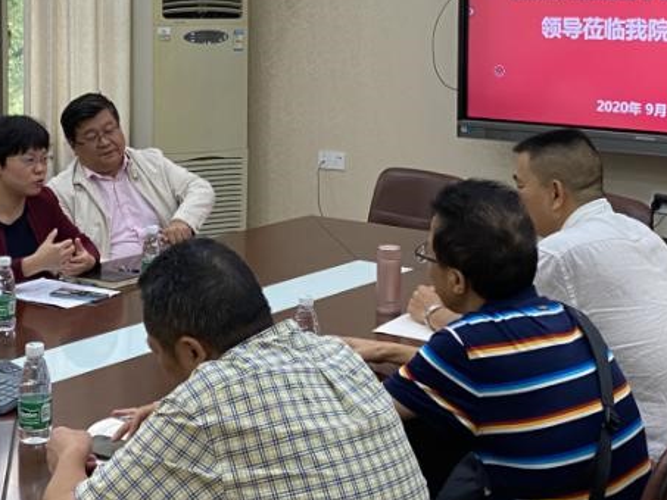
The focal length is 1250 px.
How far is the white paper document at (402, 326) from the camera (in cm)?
297.4
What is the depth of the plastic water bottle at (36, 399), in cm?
219.5
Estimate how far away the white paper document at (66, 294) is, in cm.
330.1
